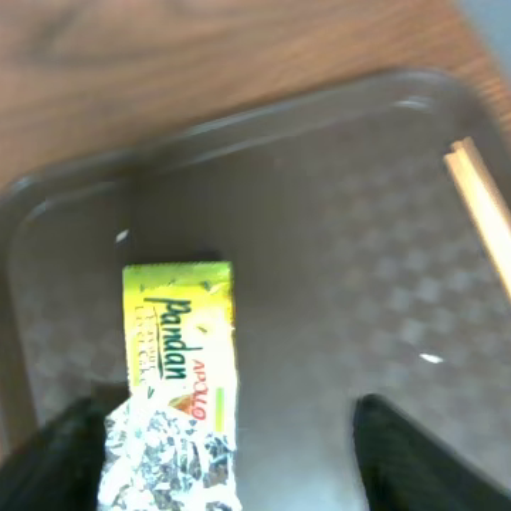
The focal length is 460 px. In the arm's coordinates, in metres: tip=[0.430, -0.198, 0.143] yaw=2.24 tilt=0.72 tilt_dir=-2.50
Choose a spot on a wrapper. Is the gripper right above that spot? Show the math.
Wrapper: at (178, 376)
Where the gripper would land: (222, 398)
Gap right in the picture ≈ -0.020 m
Gap up in the picture ≈ 0.010 m
Picture right, in the arm's axes = (cos(yaw), sin(yaw)) = (cos(2.24), sin(2.24)) = (-0.620, 0.784)
Picture up, in the arm's axes = (-sin(yaw), cos(yaw)) = (-0.784, -0.620)
Move = gap right × picture right + gap up × picture up = -0.020 × (-0.620, 0.784) + 0.010 × (-0.784, -0.620) = (0.005, -0.022) m
Target = tip + move = (0.430, -0.198) + (0.005, -0.022) = (0.435, -0.220) m
Distance to move = √(0.005² + (-0.022)²) = 0.023 m
Lined up (within 0.02 m)? 0.023 ≥ 0.02, so no
